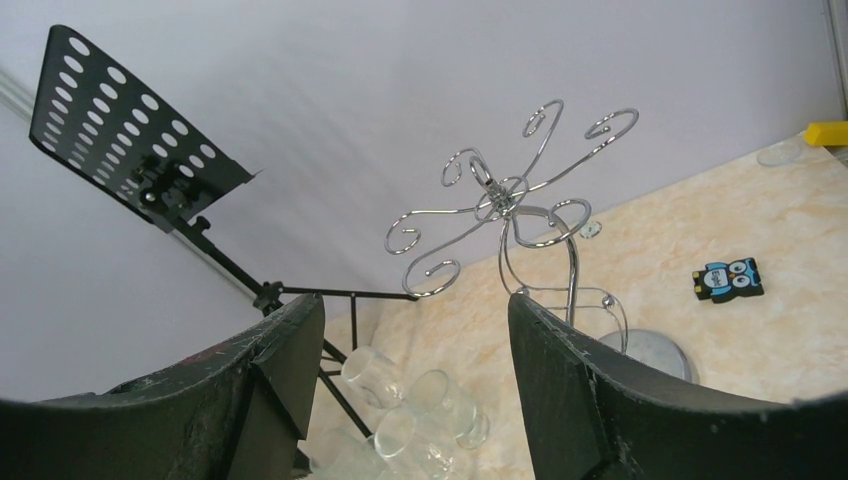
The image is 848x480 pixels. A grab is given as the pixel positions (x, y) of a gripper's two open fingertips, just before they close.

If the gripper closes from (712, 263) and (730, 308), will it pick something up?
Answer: Yes

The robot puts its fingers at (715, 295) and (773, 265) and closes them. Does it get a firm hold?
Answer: No

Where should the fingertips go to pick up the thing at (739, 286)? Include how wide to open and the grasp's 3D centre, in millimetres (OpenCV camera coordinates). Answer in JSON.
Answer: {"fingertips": [[691, 297], [766, 271]], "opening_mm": 88, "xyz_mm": [388, 54, 546]}

